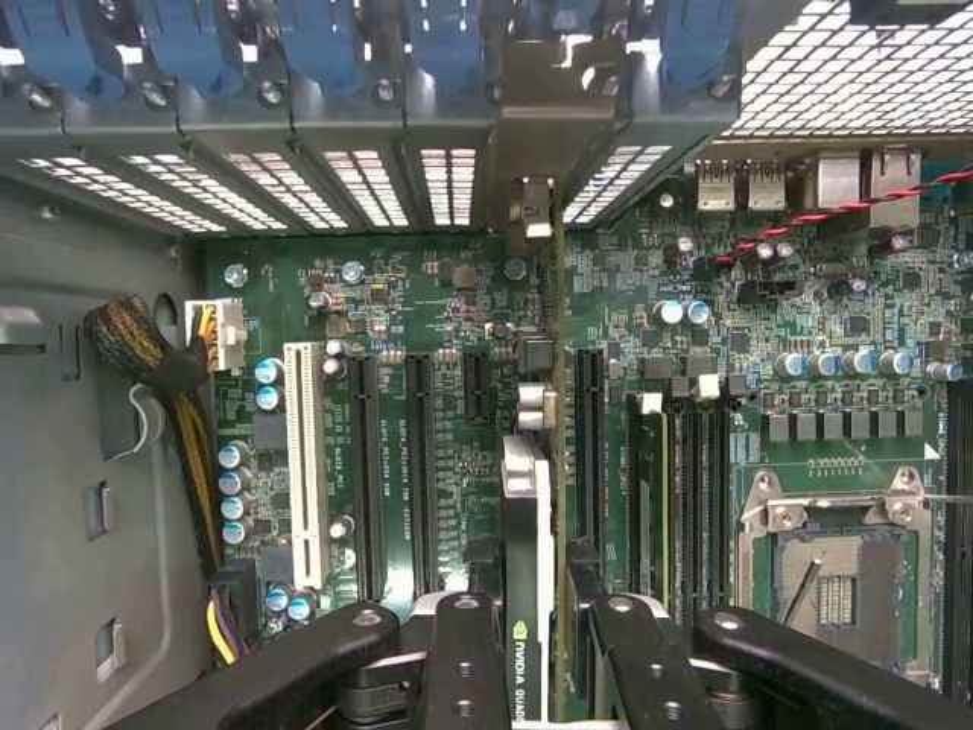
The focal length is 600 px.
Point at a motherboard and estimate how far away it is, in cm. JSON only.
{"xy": [748, 417], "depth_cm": 22.4}
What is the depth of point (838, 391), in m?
0.224
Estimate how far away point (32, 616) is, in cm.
13.4
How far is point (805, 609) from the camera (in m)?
0.226
